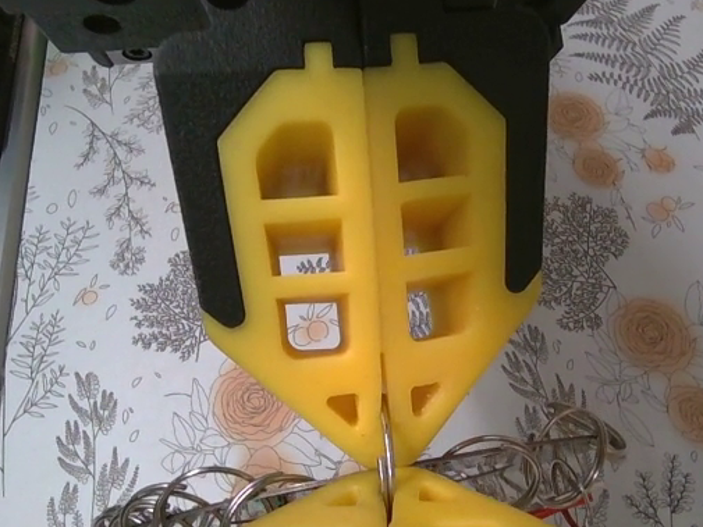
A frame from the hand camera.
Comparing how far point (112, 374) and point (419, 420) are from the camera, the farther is point (112, 374).
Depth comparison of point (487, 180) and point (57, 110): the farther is point (57, 110).
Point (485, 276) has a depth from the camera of 8 cm.
